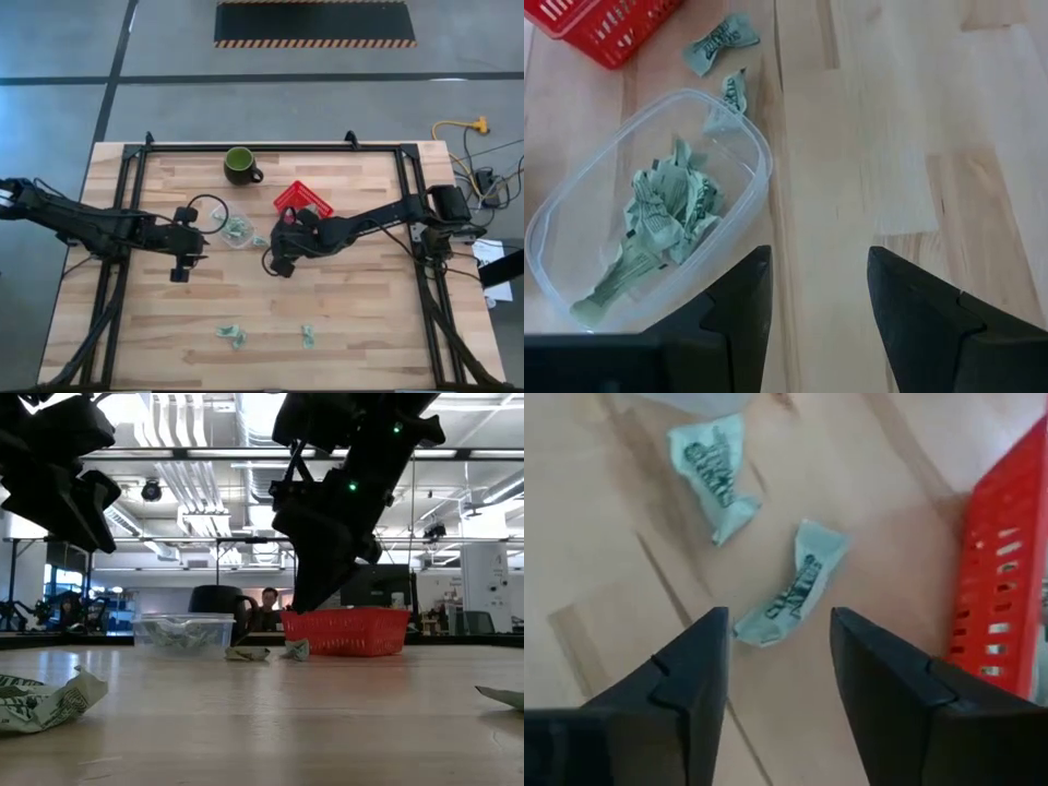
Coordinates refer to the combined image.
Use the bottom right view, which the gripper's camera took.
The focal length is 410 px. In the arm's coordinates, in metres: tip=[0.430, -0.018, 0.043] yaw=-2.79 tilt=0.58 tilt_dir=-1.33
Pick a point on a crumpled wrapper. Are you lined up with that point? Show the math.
Crumpled wrapper: pixel (793, 587)
Going straight down, the gripper lands at: (772, 634)
Offset right in the image: about 0.008 m
Offset up in the image: about 0.017 m
Image right, in the arm's axes = (cos(yaw), sin(yaw)) = (cos(-2.79), sin(-2.79)) = (-0.939, -0.344)
Image up, in the arm's axes = (-sin(yaw), cos(yaw)) = (0.344, -0.939)
Move = offset right * image right + offset up * image up = 0.008 * (-0.939, -0.344) + 0.017 * (0.344, -0.939) = (-0.002, -0.019) m
Goal = tip + move = (0.430, -0.018) + (-0.002, -0.019) = (0.428, -0.037) m
Distance to move = sqrt((-0.002)^2 + (-0.019)^2) = 0.019 m
Lined up (within 0.02 m)? 0.019 < 0.02, so yes
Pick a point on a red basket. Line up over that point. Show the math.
Red basket: pixel (1014, 550)
Going straight down, the gripper lands at: (772, 634)
Offset right in the image: about 0.076 m
Offset up in the image: about 0.025 m
Image right, in the arm's axes = (cos(yaw), sin(yaw)) = (cos(-2.79), sin(-2.79)) = (-0.939, -0.344)
Image up, in the arm's axes = (-sin(yaw), cos(yaw)) = (0.344, -0.939)
Move = offset right * image right + offset up * image up = 0.076 * (-0.939, -0.344) + 0.025 * (0.344, -0.939) = (-0.063, -0.050) m
Goal = tip + move = (0.430, -0.018) + (-0.063, -0.050) = (0.367, -0.068) m
Distance to move = sqrt((-0.063)^2 + (-0.050)^2) = 0.080 m
Lined up before the move (within 0.02 m)? 0.080 >= 0.02, so no
